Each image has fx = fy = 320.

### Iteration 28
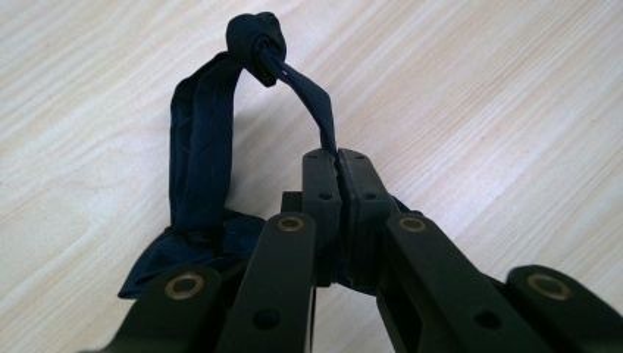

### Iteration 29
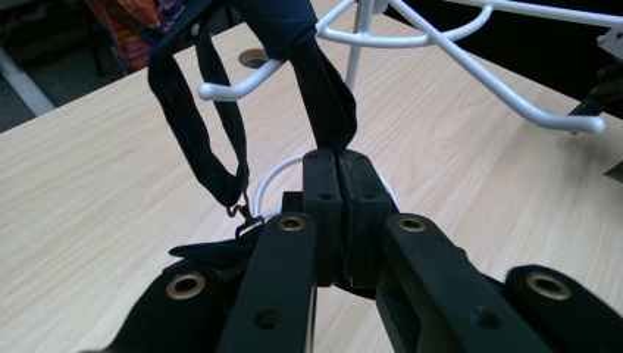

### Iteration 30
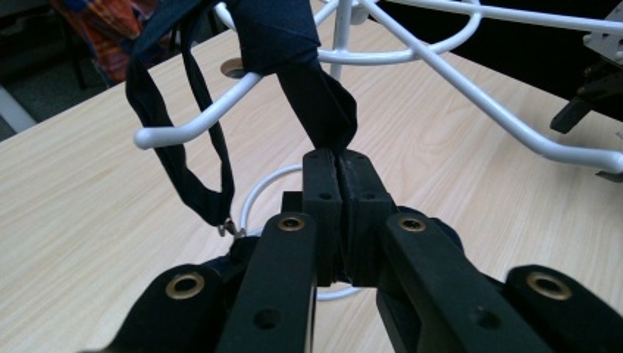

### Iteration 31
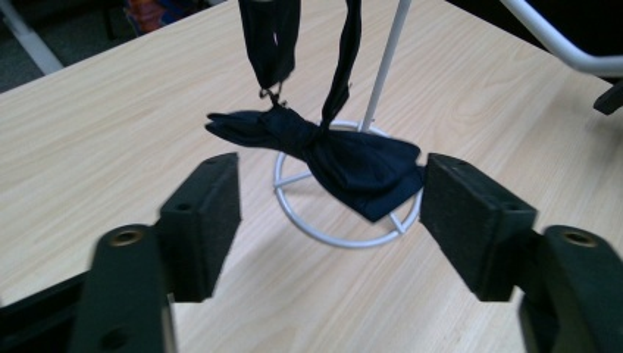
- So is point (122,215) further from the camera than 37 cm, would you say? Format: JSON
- {"value": false}
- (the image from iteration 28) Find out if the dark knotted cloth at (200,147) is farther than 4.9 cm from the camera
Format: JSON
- {"value": true}
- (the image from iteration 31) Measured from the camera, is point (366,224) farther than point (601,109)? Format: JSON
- {"value": false}
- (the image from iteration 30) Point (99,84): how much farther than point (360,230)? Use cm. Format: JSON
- {"value_cm": 133.4}
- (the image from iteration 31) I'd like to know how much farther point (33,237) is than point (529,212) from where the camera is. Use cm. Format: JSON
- {"value_cm": 17.3}
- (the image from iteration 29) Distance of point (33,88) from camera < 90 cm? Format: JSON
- {"value": false}
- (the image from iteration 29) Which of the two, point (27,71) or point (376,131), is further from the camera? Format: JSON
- {"value": "point (27,71)"}
